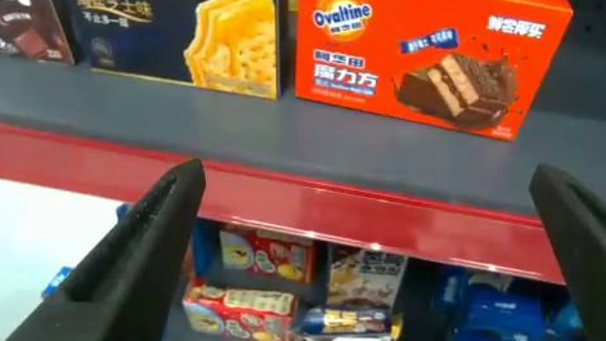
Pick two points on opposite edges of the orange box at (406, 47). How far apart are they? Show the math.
True span ≈ 16.8 cm
Endpoints: (298, 33), (548, 66)
Span in the image = √((548 − 298)² + (66 − 33)²) = 252 px
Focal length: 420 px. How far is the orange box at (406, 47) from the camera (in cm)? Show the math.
Depth = focal length × true span / span in the image = 420 × 16.8 / 252 = 28.0 cm
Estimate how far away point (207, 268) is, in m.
0.669
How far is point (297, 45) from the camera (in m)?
0.296
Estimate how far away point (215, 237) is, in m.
0.678
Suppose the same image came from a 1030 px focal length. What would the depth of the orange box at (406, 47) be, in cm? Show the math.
Depth = focal length × true span / span in the image = 1030 × 16.8 / 252 = 68.7 cm
